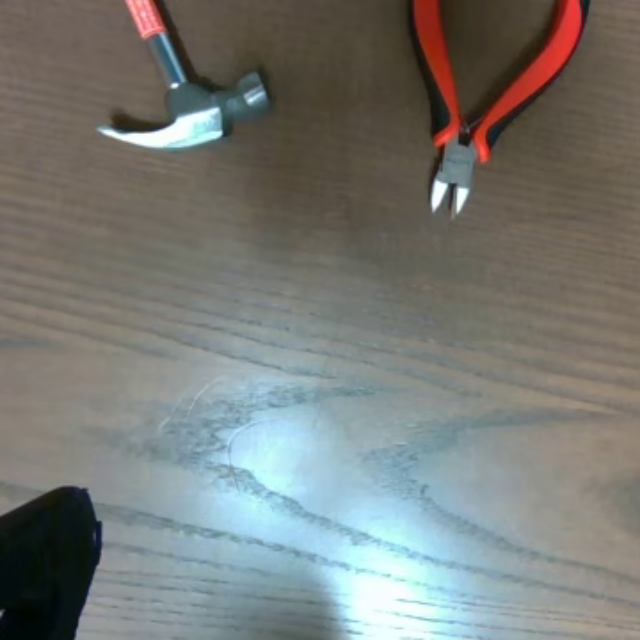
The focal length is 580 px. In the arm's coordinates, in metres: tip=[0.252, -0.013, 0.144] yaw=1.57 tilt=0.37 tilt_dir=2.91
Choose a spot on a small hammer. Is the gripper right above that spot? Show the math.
Small hammer: at (205, 109)
Going straight down, the gripper lands at: (348, 363)
Offset right in the picture ≈ -0.056 m
Offset up in the picture ≈ 0.102 m
Picture right, in the arm's axes = (cos(yaw), sin(yaw)) = (cos(1.57), sin(1.57)) = (0.001, 1.000)
Picture up, in the arm's axes = (-sin(yaw), cos(yaw)) = (-1.000, 0.001)
Move = offset right × picture right + offset up × picture up = -0.056 × (0.001, 1.000) + 0.102 × (-1.000, 0.001) = (-0.102, -0.056) m
Goal = tip + move = (0.252, -0.013) + (-0.102, -0.056) = (0.150, -0.069) m
Distance to move = √((-0.102)² + (-0.056)²) = 0.116 m
Lined up (within 0.02 m)? 0.116 ≥ 0.02, so no
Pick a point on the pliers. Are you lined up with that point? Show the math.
Pliers: at (466, 139)
Going straight down, the gripper lands at: (348, 363)
Offset right in the picture ≈ 0.047 m
Offset up in the picture ≈ 0.094 m
Picture right, in the arm's axes = (cos(yaw), sin(yaw)) = (cos(1.57), sin(1.57)) = (0.001, 1.000)
Picture up, in the arm's axes = (-sin(yaw), cos(yaw)) = (-1.000, 0.001)
Move = offset right × picture right + offset up × picture up = 0.047 × (0.001, 1.000) + 0.094 × (-1.000, 0.001) = (-0.094, 0.047) m
Goal = tip + move = (0.252, -0.013) + (-0.094, 0.047) = (0.158, 0.034) m
Distance to move = √((-0.094)² + 0.047²) = 0.105 m
Lined up (within 0.02 m)? 0.105 ≥ 0.02, so no
